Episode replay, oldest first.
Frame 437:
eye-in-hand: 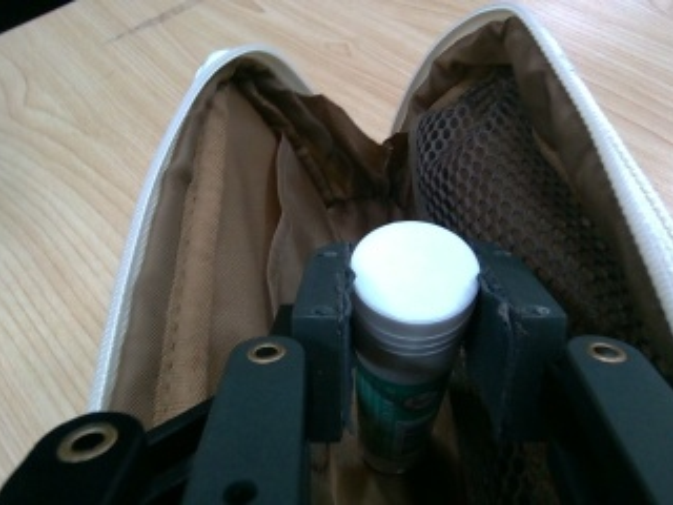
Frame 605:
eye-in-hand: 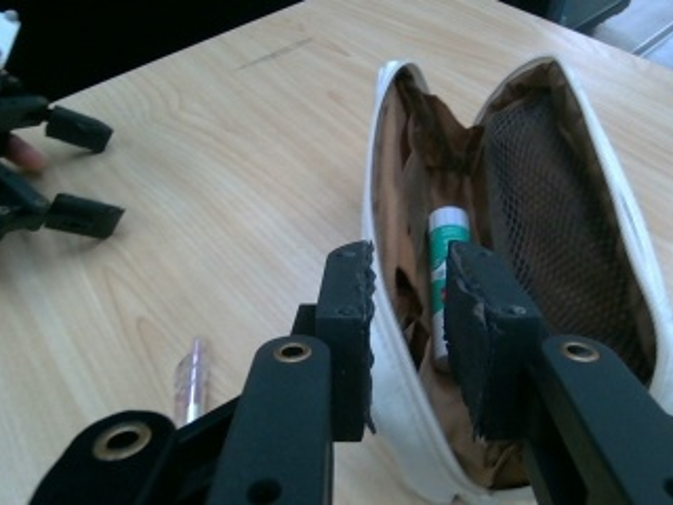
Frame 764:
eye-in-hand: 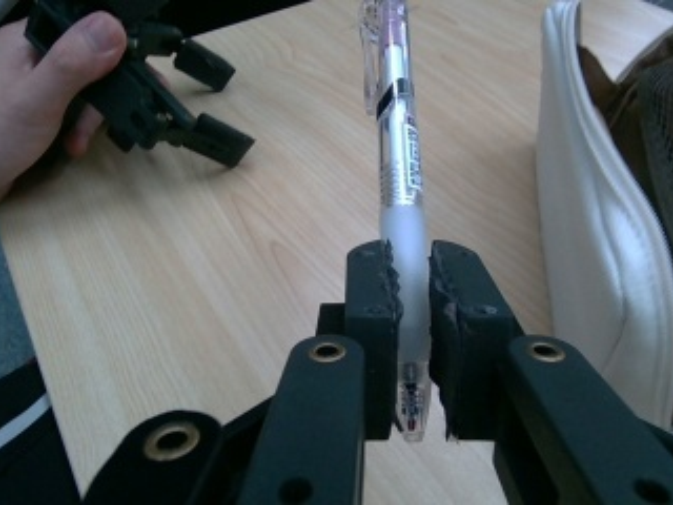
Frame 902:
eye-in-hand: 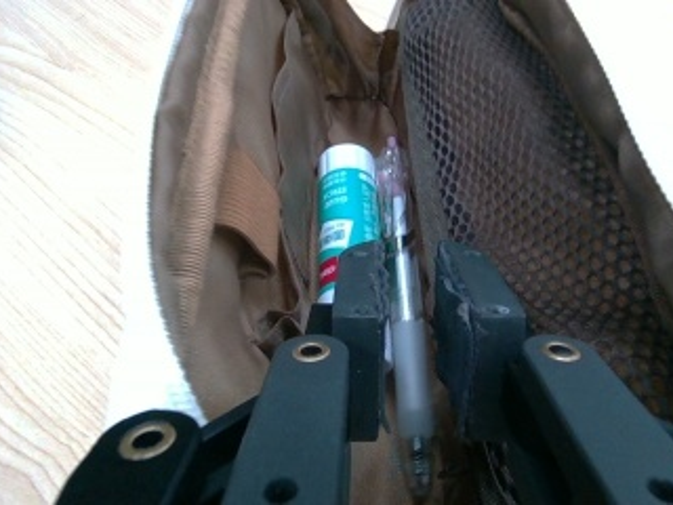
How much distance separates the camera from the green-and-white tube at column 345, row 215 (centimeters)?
It's about 17 centimetres away.
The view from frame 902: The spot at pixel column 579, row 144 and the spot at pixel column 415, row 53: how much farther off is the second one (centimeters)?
Depth difference is 6 centimetres.
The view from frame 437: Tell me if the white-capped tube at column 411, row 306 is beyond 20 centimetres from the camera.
no
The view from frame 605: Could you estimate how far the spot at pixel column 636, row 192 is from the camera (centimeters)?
Somewhere near 30 centimetres.
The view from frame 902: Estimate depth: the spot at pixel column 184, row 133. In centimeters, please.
Roughly 9 centimetres.
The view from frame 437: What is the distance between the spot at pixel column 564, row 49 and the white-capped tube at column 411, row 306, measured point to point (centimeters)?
27 centimetres or so.
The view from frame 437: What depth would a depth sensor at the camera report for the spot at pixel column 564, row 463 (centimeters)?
7 centimetres.
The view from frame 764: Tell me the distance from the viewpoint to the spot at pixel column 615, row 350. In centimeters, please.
Roughly 14 centimetres.
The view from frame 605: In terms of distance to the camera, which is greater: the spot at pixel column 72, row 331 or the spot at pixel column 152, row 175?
The more distant is the spot at pixel column 152, row 175.
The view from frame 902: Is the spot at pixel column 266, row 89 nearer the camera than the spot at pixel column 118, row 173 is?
yes
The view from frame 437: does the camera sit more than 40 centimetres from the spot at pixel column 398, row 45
no
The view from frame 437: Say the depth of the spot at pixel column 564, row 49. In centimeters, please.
27 centimetres, roughly.
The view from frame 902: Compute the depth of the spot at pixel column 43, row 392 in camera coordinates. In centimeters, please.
Roughly 17 centimetres from the viewpoint.
